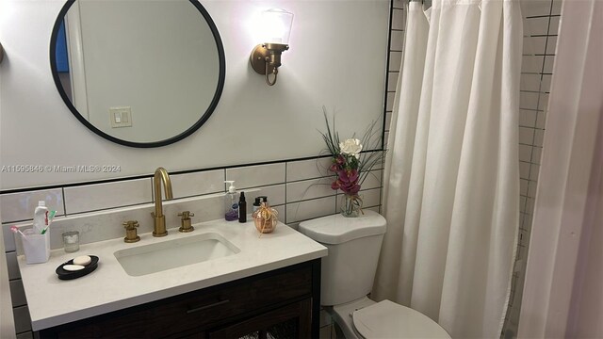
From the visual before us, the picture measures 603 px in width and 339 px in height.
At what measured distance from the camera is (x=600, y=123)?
271mm

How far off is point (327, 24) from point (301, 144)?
1.82 feet

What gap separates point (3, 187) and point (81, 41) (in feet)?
1.74

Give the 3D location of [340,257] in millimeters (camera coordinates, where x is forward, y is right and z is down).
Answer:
(1808, 169, 381)

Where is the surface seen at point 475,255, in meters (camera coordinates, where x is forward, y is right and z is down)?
(1.80, 0.75, 0.37)

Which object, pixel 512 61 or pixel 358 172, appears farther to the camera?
pixel 358 172

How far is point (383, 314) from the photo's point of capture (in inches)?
70.3

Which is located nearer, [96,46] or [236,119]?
[96,46]

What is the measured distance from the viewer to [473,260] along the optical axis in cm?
181

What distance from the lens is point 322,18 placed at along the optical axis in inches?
73.5

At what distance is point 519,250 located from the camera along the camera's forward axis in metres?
1.86

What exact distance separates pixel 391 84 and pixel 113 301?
1608 millimetres

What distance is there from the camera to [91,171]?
4.83 ft

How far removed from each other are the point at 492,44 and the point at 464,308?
3.68 ft

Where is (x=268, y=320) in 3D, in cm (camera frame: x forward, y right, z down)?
(143, -11, 52)

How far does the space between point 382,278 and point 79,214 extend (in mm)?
1460

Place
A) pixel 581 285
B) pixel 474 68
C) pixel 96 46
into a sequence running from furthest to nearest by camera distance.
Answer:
pixel 474 68 → pixel 96 46 → pixel 581 285

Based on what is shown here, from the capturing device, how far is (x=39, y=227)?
1.31 m

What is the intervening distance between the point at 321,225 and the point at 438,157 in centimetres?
59

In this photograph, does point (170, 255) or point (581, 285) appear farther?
point (170, 255)

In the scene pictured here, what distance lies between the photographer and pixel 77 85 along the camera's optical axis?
1.40 m

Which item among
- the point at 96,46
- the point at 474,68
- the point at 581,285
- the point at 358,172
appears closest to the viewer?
the point at 581,285

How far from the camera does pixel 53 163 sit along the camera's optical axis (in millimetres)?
1397
